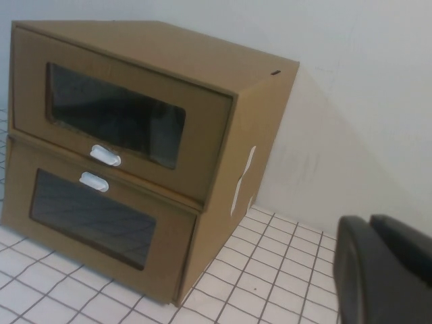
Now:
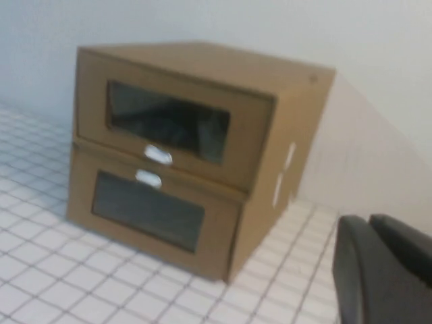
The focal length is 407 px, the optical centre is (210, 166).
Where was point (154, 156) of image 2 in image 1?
[101, 156]
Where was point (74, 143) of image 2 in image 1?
[10, 136]
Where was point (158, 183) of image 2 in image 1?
[105, 188]
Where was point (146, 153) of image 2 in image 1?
[91, 153]
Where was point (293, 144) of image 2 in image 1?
[253, 147]
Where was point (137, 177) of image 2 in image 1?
[81, 179]
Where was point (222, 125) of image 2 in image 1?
[178, 125]
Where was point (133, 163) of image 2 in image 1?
[77, 163]
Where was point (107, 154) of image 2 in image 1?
[49, 150]
